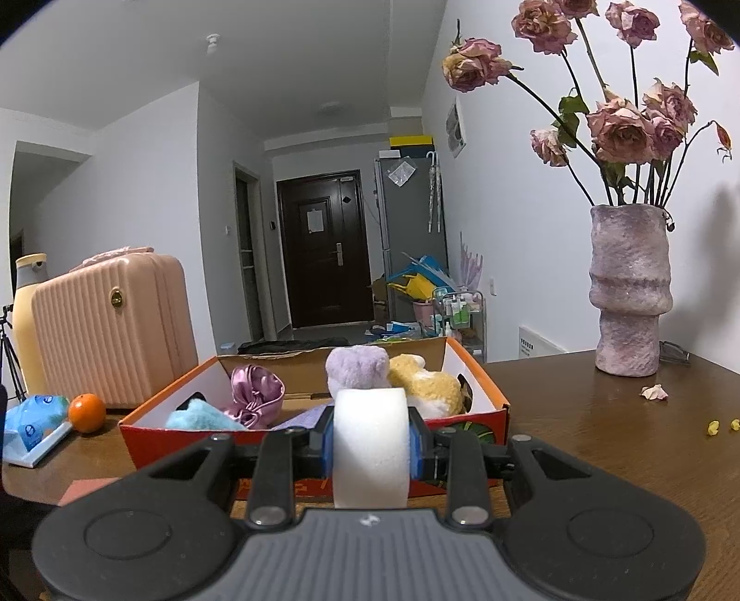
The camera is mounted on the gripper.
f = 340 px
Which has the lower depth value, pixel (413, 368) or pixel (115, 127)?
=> pixel (413, 368)
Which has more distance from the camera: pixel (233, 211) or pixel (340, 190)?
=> pixel (340, 190)
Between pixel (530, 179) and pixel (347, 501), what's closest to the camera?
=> pixel (347, 501)
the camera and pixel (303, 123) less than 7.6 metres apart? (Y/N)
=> Y
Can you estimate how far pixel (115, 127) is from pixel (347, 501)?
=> 3.85 metres
